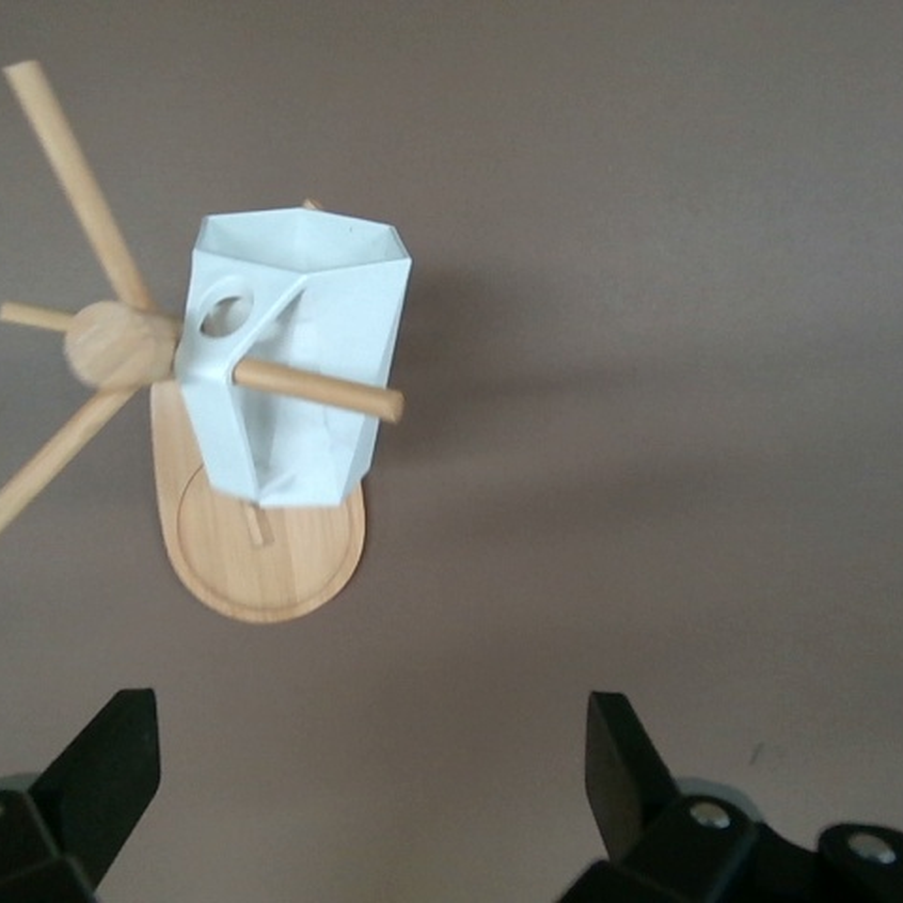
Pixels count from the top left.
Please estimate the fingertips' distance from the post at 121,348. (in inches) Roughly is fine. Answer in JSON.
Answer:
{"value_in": 5}
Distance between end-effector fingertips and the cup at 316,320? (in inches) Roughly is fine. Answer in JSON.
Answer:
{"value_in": 5}
